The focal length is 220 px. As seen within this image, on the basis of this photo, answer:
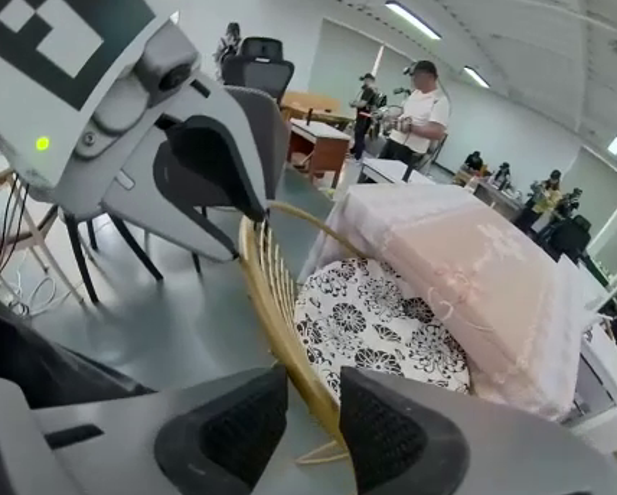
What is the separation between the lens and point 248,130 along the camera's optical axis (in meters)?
0.146

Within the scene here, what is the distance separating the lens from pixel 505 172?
334.2cm

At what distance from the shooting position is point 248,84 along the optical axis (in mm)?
1394

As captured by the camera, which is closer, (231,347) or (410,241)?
(410,241)

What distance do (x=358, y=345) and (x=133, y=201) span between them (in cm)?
41.5

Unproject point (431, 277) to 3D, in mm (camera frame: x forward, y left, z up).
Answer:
(340, -212, -50)

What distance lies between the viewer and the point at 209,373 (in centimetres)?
69.5

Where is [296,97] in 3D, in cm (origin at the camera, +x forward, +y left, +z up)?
(314.0, 20.3, 242.0)

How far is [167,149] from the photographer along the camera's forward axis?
0.348 ft

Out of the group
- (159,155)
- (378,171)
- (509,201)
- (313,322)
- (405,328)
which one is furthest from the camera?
(509,201)

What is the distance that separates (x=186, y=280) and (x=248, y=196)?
3.258 feet

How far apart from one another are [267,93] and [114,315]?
1.734 metres

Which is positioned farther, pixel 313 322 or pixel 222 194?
pixel 222 194

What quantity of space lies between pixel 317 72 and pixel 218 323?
4.388 meters

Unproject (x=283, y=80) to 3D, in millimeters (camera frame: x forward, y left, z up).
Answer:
(1415, 192, 1258)

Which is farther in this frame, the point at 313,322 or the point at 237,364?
the point at 237,364

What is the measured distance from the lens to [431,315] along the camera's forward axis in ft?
1.592

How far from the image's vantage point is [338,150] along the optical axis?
6.891 feet

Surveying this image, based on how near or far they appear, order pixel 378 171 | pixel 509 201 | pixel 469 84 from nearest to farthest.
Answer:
pixel 378 171 → pixel 509 201 → pixel 469 84

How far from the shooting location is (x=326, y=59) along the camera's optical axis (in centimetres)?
328.3

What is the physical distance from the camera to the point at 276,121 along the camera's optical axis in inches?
22.55

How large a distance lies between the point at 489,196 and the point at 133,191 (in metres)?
3.591

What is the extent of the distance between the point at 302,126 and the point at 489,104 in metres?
4.587
